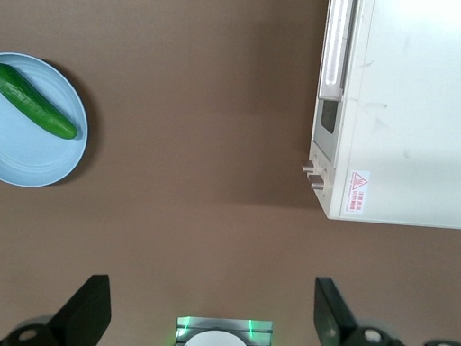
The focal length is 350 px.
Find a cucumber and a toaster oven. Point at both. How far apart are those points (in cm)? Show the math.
Cucumber: pixel (34, 100), depth: about 55.3 cm
Toaster oven: pixel (435, 85), depth: about 37.5 cm
Offset in the image plane: about 54.3 cm
Depth offset = 55.3 - 37.5 = 17.8 cm
Straight-line distance = sqrt(offset in the image plane^2 + depth offset^2) = sqrt(54.3^2 + 17.8^2) = 57.1 cm
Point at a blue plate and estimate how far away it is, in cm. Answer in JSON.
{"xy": [4, 152], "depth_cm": 60.6}
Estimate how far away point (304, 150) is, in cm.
61.0
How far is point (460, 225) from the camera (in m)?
0.42
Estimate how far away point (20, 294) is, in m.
0.69
